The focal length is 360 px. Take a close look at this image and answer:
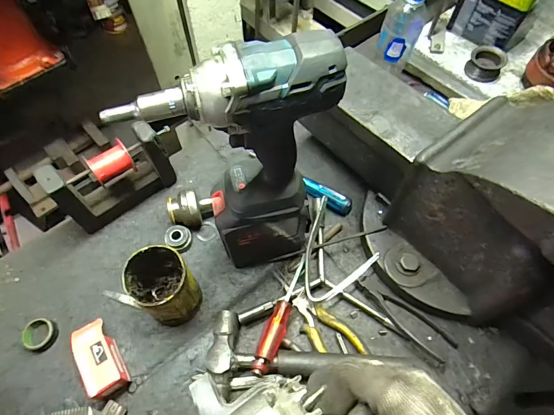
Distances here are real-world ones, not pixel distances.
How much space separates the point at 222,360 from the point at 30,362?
26.6 centimetres

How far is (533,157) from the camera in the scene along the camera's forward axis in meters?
0.33

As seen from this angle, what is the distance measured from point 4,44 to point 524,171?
72.0cm

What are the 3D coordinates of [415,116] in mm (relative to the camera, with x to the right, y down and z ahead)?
(178, -117, 477)

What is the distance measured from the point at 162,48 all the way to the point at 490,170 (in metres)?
0.85

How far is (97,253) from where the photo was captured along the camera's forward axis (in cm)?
54.9

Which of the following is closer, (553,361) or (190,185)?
(553,361)

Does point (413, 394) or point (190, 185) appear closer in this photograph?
point (413, 394)

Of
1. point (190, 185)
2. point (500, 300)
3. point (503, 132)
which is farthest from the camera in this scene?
point (190, 185)

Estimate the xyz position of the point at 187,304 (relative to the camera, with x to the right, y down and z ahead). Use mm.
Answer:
(-116, 125, 456)

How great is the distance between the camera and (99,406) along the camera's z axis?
1.466ft

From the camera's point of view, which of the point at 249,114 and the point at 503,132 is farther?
the point at 503,132

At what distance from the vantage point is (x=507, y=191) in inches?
12.53

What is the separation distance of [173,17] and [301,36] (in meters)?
0.78

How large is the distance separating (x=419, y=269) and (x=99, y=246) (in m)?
0.48

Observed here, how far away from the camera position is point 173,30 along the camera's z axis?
0.93m

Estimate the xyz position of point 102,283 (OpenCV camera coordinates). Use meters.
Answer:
(-0.265, 0.116, 0.528)

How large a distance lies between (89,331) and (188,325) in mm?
129

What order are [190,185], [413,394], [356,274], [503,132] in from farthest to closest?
1. [190,185]
2. [356,274]
3. [503,132]
4. [413,394]

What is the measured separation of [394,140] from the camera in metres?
0.47

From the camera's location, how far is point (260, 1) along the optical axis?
2.974 ft

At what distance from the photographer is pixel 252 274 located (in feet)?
1.75

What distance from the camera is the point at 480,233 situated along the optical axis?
393 mm
